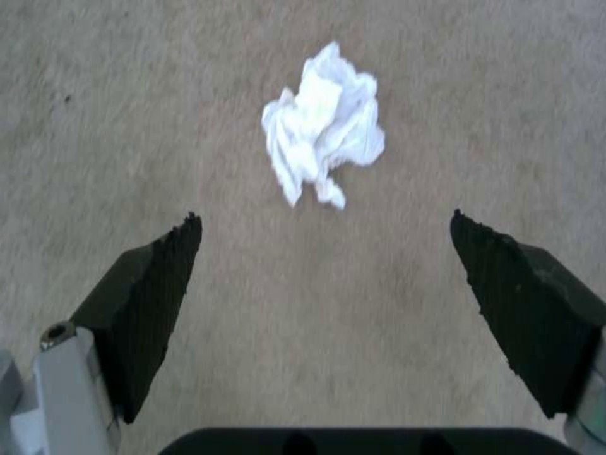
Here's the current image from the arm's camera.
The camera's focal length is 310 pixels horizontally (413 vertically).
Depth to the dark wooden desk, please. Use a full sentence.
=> This photo doesn't show any dark wooden desk.
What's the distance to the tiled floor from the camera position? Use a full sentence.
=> I can't tell, because I don't see any tiled floor.
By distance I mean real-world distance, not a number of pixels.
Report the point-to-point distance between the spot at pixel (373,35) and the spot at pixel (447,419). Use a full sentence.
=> The Euclidean distance from the spot at pixel (373,35) to the spot at pixel (447,419) measures 27.1 centimeters.
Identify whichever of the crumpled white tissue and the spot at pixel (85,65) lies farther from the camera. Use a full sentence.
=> Depth comparison of the crumpled white tissue and the spot at pixel (85,65): the farther is the spot at pixel (85,65).
